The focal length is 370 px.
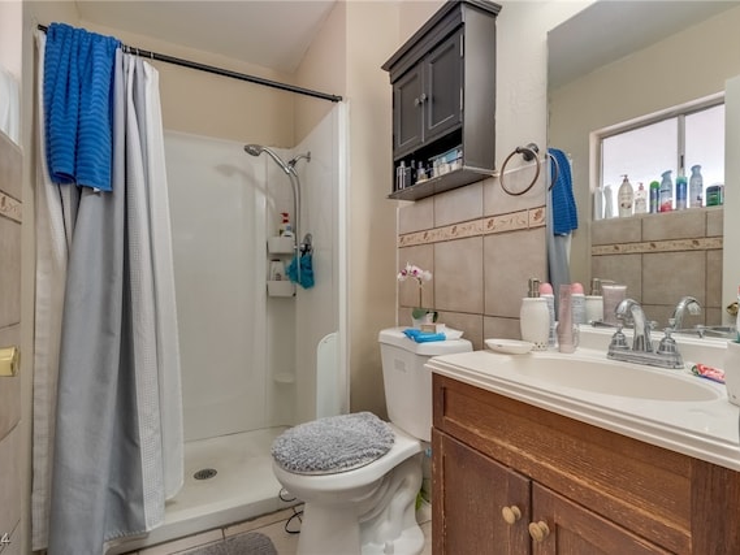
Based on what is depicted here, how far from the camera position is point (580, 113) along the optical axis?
1152 mm

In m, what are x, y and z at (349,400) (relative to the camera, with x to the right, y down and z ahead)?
(-0.10, 0.58, 1.73)

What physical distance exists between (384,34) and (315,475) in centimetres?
197

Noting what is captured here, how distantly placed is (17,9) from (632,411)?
1809mm

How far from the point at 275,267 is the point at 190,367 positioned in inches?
31.0

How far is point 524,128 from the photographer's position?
1.27 metres

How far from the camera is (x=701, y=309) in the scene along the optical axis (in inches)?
36.2

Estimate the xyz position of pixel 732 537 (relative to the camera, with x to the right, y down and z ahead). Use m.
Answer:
(0.47, 0.34, 0.50)

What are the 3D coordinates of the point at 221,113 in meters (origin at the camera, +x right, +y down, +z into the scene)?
(-0.95, -1.05, 2.30)

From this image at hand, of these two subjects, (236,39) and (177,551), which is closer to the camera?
(177,551)

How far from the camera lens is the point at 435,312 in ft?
5.16

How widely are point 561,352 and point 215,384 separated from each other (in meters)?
1.94

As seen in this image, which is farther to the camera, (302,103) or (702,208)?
(302,103)

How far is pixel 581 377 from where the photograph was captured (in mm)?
984

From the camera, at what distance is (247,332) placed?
2313mm

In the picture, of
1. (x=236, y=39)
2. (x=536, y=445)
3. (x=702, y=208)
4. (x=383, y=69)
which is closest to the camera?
(x=536, y=445)

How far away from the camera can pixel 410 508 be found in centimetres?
137

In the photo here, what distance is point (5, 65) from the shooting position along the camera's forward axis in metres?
1.03

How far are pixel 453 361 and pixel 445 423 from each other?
0.53 feet

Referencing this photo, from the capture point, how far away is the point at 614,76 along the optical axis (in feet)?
3.56

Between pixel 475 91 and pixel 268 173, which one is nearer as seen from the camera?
pixel 475 91

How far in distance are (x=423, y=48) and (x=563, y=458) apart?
1.46 meters

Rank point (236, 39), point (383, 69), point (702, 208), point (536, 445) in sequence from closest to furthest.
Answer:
point (536, 445) → point (702, 208) → point (383, 69) → point (236, 39)
